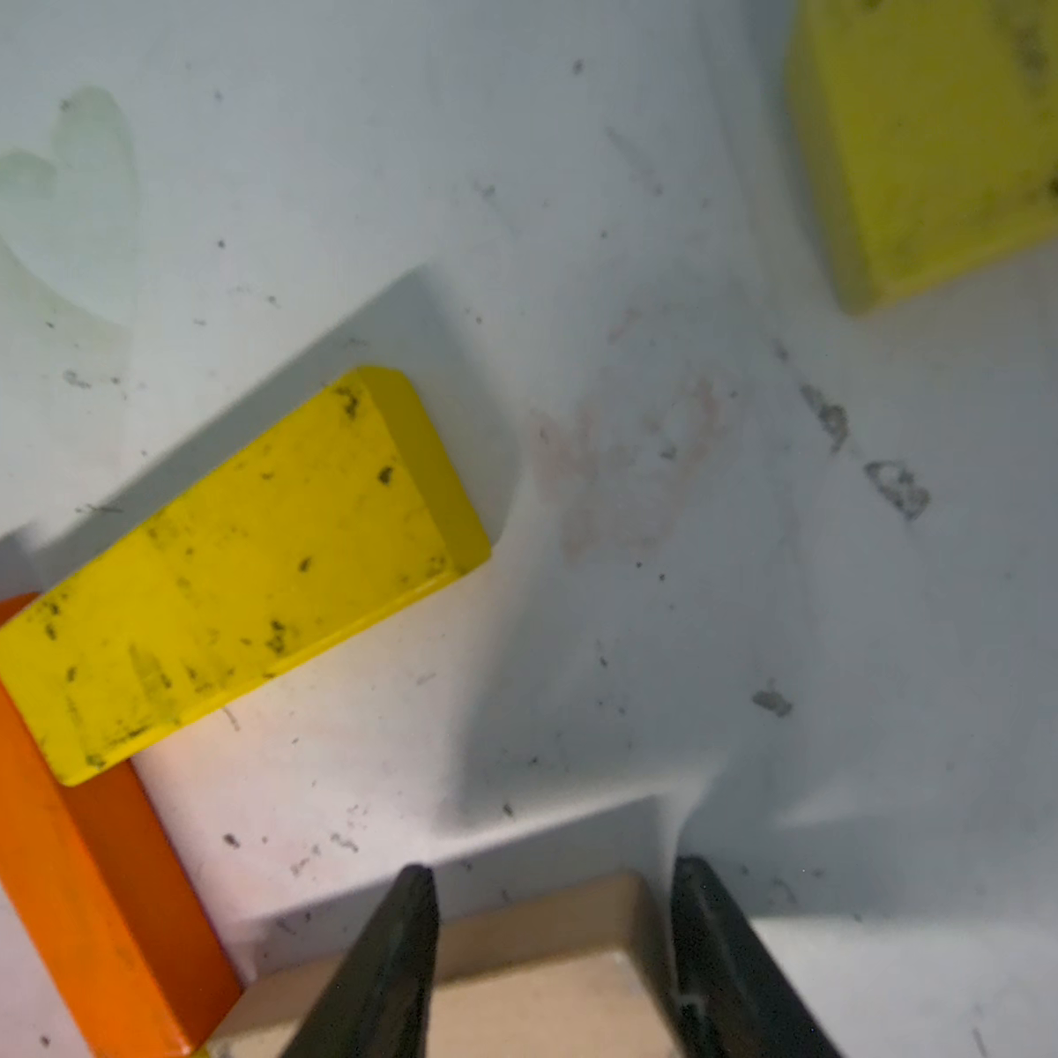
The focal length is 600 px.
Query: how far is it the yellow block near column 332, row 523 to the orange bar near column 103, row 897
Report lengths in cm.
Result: Around 9.0 centimeters, point to point.
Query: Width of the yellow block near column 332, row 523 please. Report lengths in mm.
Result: Maybe 29 millimeters.
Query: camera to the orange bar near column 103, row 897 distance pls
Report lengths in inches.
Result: It's roughly 4.4 inches from the lens.
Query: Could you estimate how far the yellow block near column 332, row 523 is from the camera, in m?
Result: It's 0.082 meters away.
